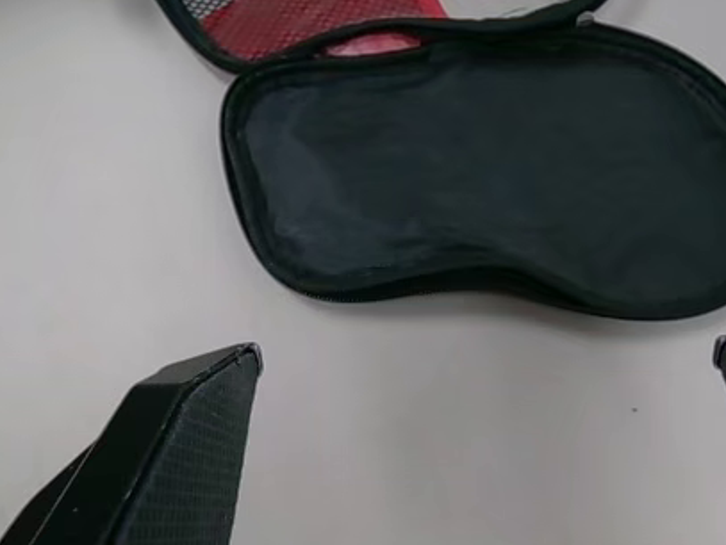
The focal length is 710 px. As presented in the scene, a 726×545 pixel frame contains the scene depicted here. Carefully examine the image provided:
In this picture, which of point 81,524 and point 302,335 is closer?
point 81,524

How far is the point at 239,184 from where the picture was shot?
26.5 cm

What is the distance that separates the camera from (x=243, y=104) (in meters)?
0.279

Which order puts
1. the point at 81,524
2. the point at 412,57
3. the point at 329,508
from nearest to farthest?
the point at 81,524, the point at 329,508, the point at 412,57

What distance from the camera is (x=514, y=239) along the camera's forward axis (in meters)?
0.272

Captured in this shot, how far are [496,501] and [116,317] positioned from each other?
0.142m

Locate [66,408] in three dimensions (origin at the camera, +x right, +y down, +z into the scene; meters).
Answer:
(-0.094, 0.044, 0.230)

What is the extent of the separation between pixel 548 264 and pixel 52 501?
227 millimetres

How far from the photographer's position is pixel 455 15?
1.051 feet

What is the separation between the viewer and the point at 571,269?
26.8cm

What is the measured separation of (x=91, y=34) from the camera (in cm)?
29.3

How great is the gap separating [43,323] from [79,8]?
13.8 cm

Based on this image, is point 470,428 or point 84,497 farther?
point 470,428

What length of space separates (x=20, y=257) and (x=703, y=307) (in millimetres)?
251

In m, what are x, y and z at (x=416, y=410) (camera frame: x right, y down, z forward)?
(0.019, 0.047, 0.239)

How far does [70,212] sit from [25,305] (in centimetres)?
3.7

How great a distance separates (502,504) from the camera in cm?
22.6

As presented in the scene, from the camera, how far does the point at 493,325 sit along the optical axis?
256 millimetres

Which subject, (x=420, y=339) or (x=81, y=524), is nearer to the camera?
(x=81, y=524)

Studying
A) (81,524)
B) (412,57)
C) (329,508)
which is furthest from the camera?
(412,57)

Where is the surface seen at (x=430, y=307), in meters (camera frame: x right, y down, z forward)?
(0.025, 0.013, 0.257)

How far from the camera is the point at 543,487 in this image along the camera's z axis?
0.755 ft

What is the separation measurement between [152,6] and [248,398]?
9.74 inches
